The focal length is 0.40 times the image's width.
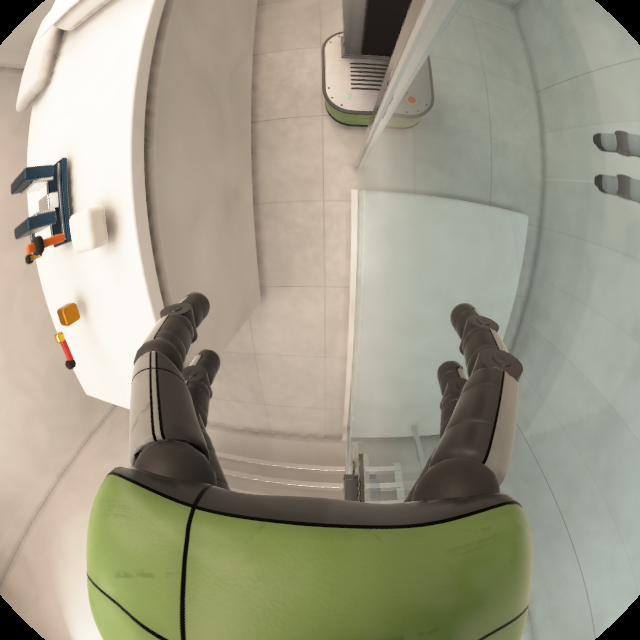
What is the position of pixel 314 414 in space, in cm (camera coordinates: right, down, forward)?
(-4.0, 69.3, 177.7)

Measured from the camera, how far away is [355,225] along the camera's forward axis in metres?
1.09

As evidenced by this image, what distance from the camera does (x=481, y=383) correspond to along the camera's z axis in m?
0.06

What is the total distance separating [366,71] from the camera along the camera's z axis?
0.66m

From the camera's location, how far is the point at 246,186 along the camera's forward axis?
1.03 metres

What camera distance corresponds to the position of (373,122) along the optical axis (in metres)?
0.41

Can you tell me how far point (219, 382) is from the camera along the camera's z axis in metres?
1.73

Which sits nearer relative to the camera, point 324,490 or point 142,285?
point 142,285

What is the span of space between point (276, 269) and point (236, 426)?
139.9cm

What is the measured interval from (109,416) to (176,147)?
2.69m

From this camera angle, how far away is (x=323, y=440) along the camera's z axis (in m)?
1.87

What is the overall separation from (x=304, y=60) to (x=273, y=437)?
253.4 centimetres

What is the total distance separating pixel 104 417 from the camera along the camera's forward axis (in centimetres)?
181.8

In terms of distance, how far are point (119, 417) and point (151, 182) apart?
2.54 metres

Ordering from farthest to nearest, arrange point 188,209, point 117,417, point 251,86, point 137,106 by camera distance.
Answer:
point 117,417 → point 251,86 → point 188,209 → point 137,106

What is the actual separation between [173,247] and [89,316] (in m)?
0.32

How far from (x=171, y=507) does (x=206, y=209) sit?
87.3 centimetres

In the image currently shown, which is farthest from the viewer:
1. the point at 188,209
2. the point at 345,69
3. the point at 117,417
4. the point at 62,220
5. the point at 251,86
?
the point at 117,417

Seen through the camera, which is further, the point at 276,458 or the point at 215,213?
the point at 276,458

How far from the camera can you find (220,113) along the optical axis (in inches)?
26.38

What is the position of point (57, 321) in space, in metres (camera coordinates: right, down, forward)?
(-0.883, 0.005, 0.528)

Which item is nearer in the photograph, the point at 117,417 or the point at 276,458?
the point at 276,458

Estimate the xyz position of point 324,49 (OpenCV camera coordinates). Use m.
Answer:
(0.019, -1.112, 0.618)
